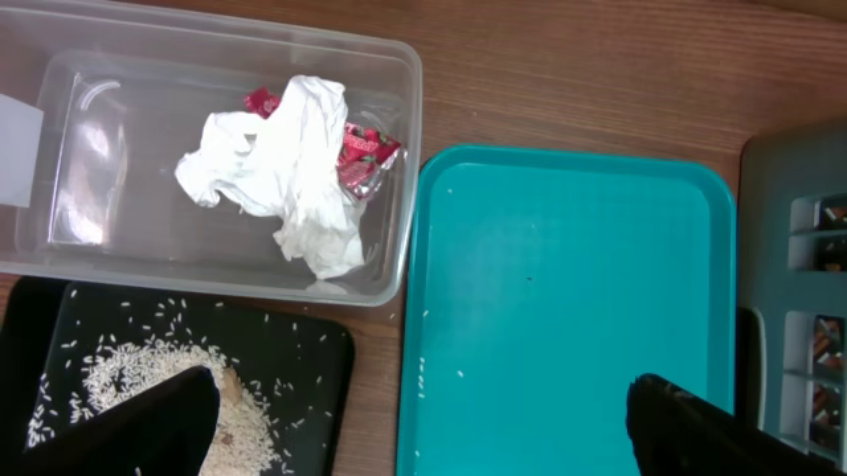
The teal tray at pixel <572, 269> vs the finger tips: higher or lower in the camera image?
higher
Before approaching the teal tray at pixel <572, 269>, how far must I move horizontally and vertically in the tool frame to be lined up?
right: 138 mm, down: 129 mm
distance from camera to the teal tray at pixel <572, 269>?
401 mm
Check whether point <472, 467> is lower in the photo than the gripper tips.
yes
